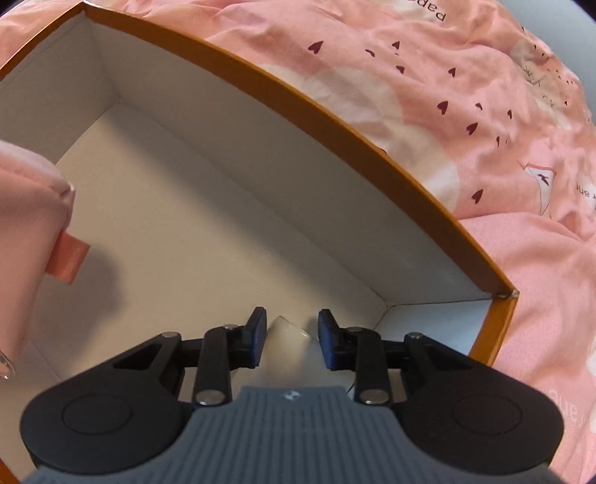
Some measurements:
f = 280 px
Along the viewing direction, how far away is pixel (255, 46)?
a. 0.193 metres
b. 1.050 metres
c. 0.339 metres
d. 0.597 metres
a. 0.193 metres
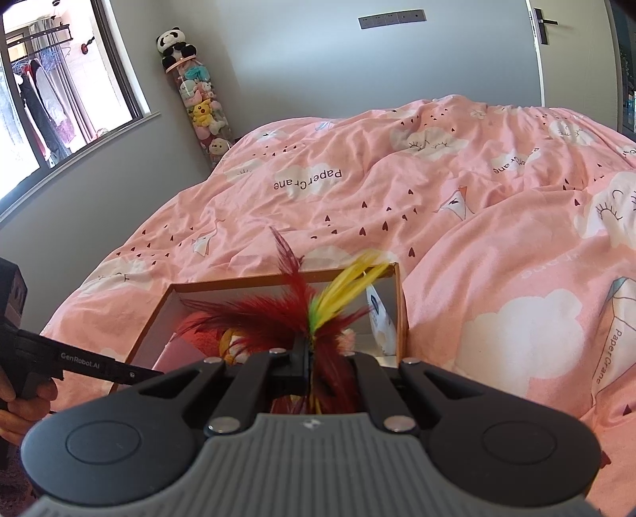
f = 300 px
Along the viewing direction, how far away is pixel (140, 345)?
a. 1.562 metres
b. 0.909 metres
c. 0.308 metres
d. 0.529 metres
c. 0.308 metres
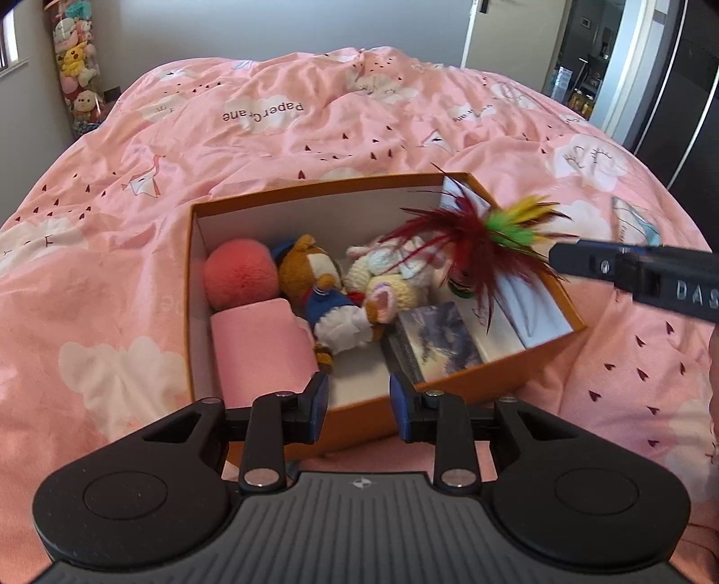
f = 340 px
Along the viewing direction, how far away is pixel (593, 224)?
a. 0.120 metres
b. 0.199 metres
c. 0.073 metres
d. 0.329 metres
d. 0.329 metres
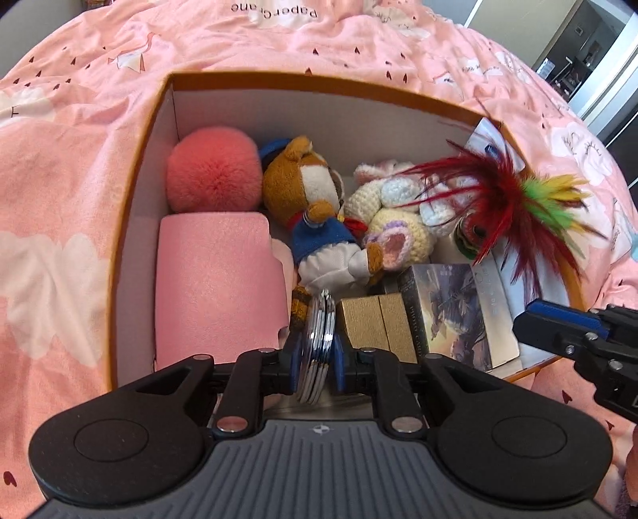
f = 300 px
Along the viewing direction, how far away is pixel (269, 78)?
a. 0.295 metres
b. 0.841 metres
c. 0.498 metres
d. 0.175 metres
d. 0.175 metres
